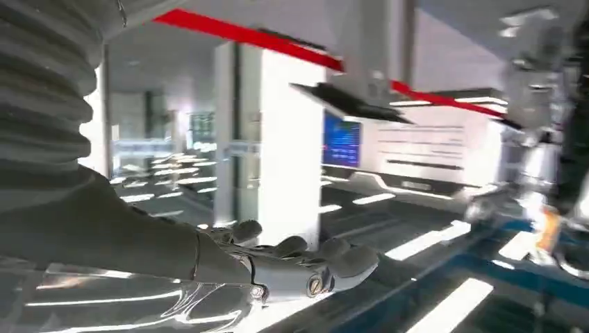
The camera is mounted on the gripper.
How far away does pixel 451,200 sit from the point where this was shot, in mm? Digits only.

6678

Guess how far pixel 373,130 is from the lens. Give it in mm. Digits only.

7787

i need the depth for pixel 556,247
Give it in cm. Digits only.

142.8

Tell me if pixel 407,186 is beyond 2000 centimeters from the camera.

no

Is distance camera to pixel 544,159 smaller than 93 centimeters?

no

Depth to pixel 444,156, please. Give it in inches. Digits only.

265.2

